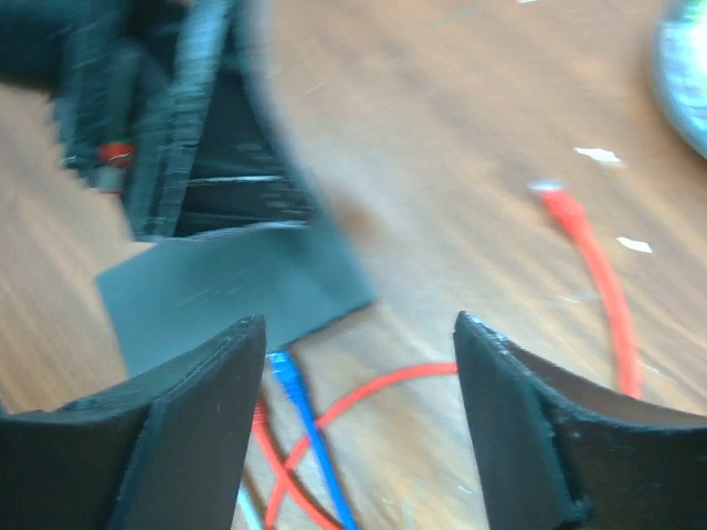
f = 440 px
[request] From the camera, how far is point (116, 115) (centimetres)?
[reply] 14.3
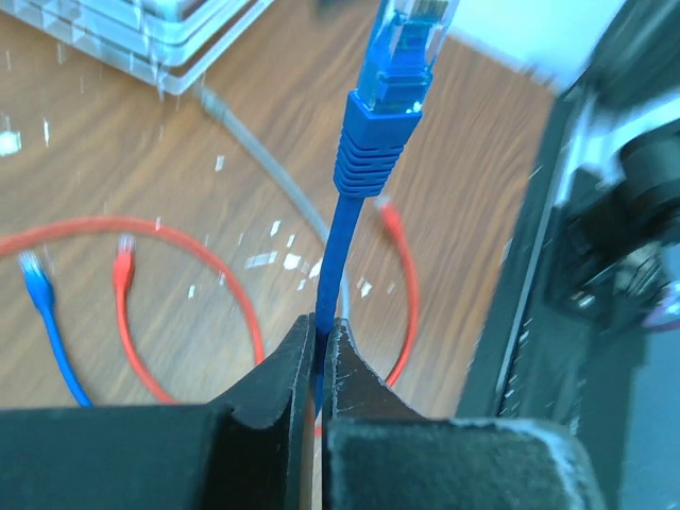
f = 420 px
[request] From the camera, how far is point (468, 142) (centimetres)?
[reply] 47.9
